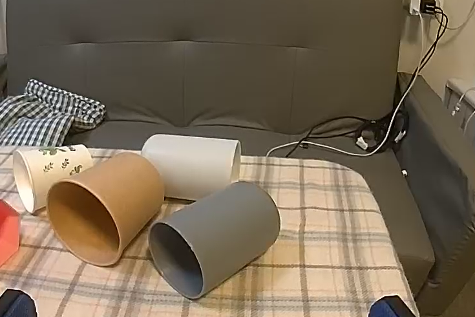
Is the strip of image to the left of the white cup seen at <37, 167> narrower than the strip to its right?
Yes
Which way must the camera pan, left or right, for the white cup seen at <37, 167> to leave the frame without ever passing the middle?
Right
